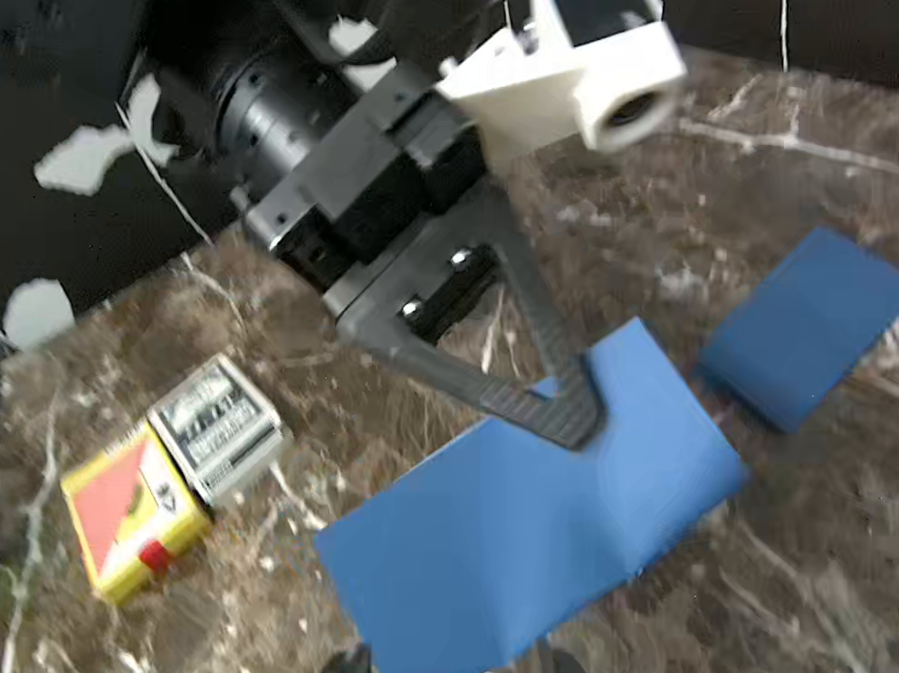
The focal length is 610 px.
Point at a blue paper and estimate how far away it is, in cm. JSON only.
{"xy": [514, 527], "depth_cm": 17.8}
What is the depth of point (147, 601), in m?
0.354
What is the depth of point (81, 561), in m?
0.389
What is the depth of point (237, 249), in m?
0.604
